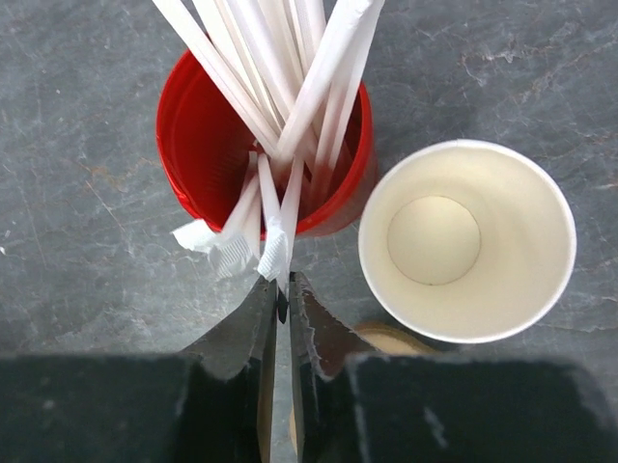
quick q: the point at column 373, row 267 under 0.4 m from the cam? yes
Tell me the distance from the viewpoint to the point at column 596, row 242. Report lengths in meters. 0.306 m
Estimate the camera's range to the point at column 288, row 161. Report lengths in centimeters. 20.7 cm
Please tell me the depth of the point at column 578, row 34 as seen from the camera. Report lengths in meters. 0.310 m
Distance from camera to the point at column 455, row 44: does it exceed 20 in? no
